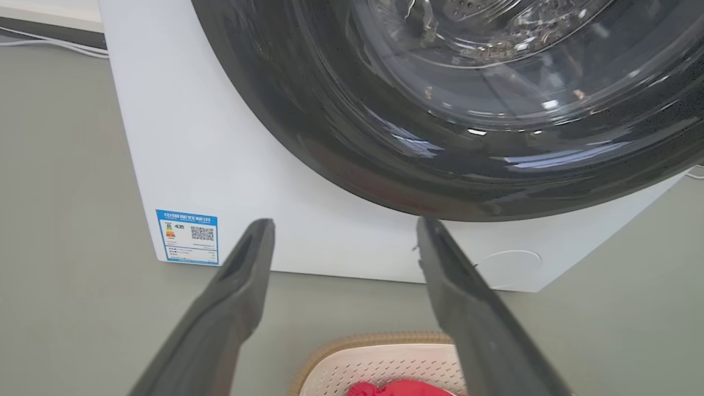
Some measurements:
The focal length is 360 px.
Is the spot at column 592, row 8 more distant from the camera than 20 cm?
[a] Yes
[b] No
[a] Yes

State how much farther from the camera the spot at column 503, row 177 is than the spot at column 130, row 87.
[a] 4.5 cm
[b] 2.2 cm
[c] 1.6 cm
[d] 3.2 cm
[a] 4.5 cm

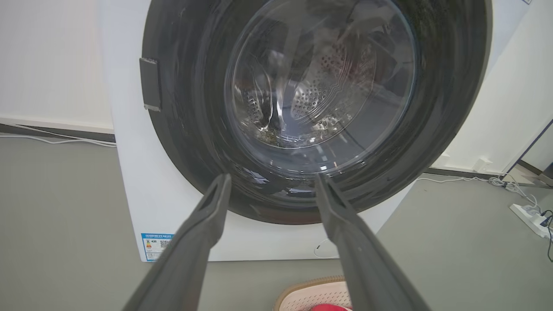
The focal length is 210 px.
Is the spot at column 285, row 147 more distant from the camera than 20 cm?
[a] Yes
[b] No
[a] Yes

